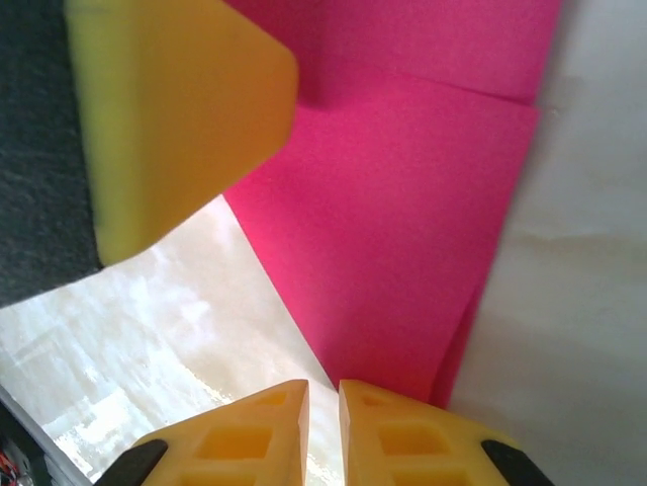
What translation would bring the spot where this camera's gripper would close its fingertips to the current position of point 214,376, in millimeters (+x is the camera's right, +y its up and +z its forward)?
(-35, -6, 33)

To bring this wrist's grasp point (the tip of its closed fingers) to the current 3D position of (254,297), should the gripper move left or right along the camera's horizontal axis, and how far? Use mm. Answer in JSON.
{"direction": "left", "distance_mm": 19}

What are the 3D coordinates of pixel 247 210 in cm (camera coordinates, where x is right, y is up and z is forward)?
(-1.8, 0.9, 9.4)

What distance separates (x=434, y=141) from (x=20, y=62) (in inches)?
2.12

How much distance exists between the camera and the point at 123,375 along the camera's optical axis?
16.8cm

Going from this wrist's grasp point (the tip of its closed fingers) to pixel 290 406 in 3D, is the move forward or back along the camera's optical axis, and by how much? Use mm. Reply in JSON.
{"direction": "back", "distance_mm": 18}

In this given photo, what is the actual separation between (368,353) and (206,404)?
0.249ft

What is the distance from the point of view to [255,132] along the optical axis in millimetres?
60

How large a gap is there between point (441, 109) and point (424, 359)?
0.047m

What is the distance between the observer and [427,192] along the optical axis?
6.8 cm

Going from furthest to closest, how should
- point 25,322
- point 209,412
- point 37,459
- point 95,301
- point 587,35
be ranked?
point 37,459 > point 25,322 > point 95,301 > point 209,412 > point 587,35

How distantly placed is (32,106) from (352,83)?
0.165 feet

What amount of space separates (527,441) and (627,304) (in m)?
0.032

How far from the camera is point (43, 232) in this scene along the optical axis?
0.117 ft

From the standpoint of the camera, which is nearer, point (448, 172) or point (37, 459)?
point (448, 172)

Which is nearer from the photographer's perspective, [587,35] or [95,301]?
[587,35]

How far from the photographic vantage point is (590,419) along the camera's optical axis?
0.213 feet

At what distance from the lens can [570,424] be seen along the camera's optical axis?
6.7 centimetres

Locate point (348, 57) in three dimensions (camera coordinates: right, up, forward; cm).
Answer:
(0.4, 3.3, 6.8)

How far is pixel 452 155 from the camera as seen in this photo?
2.50 inches

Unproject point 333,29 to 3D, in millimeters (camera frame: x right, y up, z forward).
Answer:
(2, 37, 68)

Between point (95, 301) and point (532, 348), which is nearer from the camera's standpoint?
point (532, 348)

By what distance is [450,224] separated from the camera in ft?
0.221

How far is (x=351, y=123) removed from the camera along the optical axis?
0.235 feet

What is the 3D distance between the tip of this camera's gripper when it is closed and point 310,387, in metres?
0.010

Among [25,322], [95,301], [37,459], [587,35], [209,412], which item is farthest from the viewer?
[37,459]
